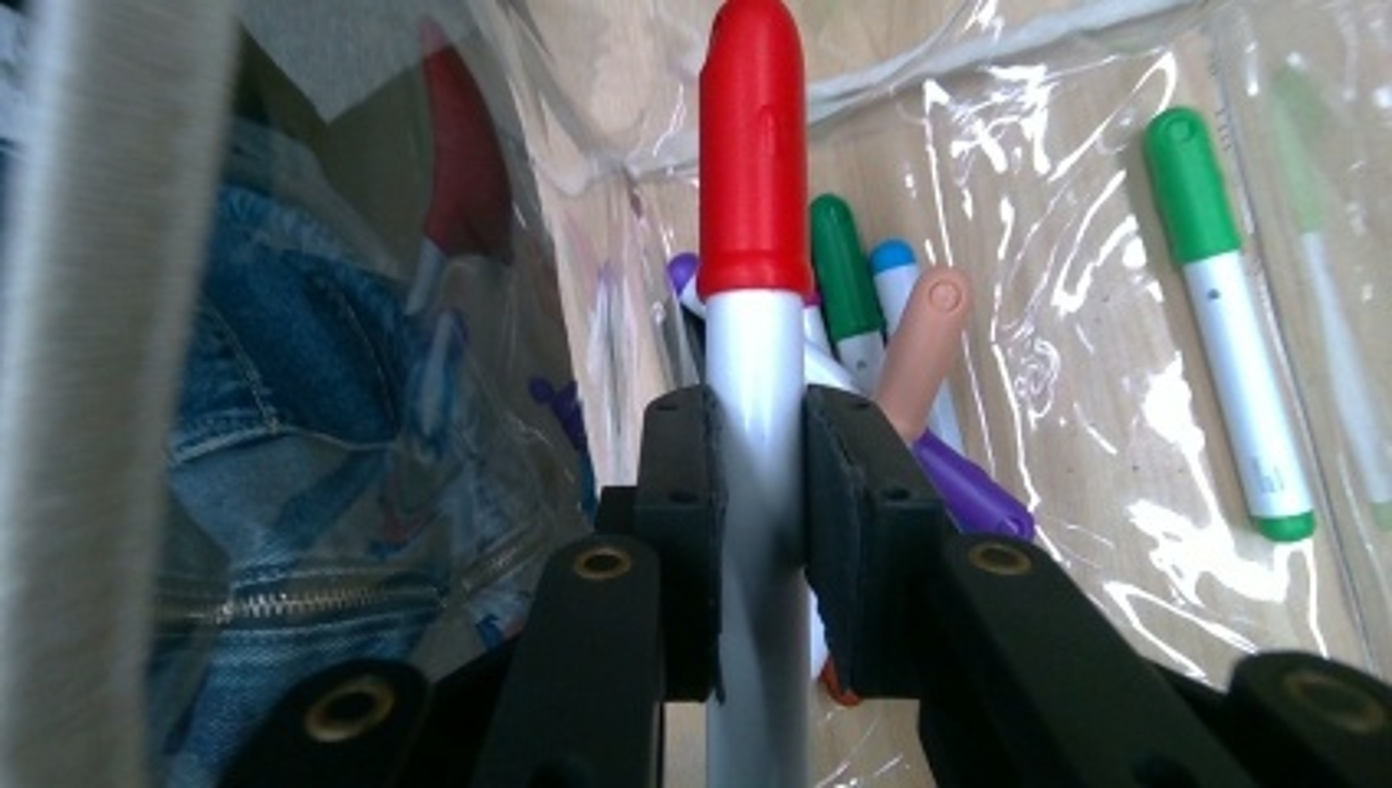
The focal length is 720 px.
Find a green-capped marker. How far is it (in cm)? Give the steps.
Pixel: (1226, 310)
Edge pixels: (1168, 114), (1287, 540)
Size in pixels = sqrt((1287 - 1168)**2 + (540 - 114)**2) = 442 px
Real size ~ 13.3 cm
Distance from the camera = focal length * real size / size in pixels = 720 * 13.3 / 442 = 21.7 cm
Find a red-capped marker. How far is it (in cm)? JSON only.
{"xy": [753, 162], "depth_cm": 12.2}
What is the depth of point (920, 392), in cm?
19.3
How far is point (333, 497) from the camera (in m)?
0.23
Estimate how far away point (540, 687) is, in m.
0.06
